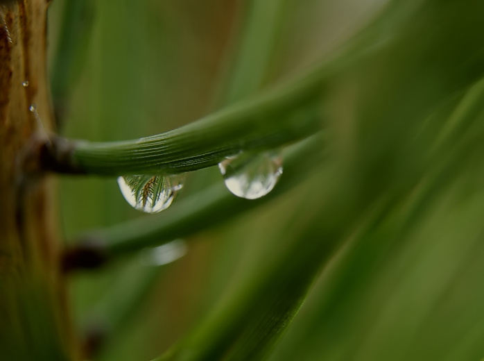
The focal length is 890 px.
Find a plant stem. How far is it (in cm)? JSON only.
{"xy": [193, 211], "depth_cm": 3.6}
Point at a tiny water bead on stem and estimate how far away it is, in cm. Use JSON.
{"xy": [150, 191], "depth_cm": 3.3}
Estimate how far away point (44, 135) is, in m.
0.035
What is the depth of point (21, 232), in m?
0.035
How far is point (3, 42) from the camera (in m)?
0.031
